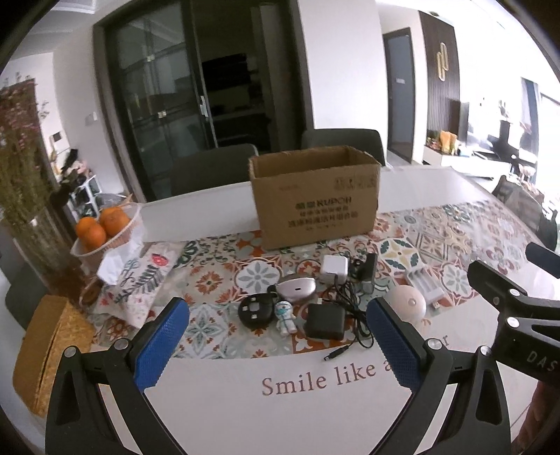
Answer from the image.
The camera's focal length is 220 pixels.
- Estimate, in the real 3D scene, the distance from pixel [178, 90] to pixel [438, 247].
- Around 68.5in.
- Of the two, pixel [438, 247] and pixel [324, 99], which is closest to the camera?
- Pixel [438, 247].
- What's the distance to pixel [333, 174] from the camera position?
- Around 13.2in.
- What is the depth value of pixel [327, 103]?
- Around 49.1in.
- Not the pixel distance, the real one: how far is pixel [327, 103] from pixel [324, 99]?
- Around 1.2in.
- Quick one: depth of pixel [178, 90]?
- Around 46.5in.
